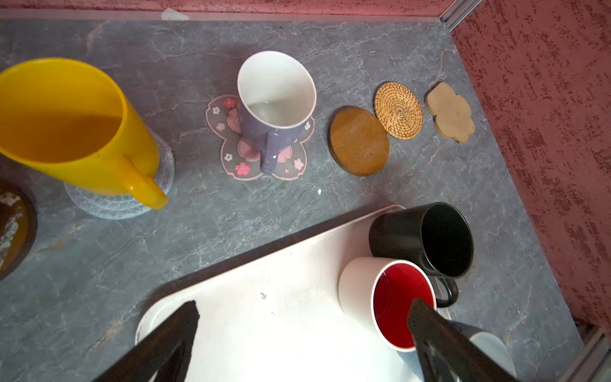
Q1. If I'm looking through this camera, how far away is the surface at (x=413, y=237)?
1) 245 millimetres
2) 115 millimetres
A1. 1)

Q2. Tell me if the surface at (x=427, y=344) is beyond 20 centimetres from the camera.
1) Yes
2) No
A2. 2)

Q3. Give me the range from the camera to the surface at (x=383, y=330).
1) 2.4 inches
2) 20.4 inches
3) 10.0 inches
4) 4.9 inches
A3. 3)

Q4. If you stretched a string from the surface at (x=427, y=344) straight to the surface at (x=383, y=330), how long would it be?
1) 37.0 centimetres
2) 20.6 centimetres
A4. 2)

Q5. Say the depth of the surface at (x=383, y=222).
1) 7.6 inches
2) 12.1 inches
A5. 2)

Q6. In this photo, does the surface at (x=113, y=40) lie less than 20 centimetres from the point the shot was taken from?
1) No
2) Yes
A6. 1)

